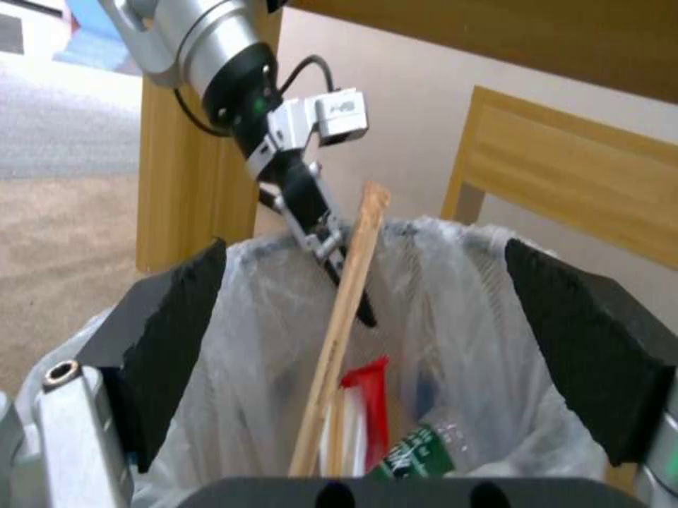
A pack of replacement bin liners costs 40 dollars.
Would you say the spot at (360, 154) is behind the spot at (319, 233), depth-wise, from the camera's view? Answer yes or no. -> Yes
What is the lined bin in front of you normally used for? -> It is normally used for holding rubbish until it is thrown away.
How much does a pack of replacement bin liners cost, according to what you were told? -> A pack of replacement bin liners costs 40 dollars.
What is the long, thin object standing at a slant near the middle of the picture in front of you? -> It is a wooden stick.
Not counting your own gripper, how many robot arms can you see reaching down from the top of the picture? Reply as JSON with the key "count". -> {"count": 1}
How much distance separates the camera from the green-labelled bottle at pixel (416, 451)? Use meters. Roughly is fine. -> Roughly 0.23 metres from the viewpoint.
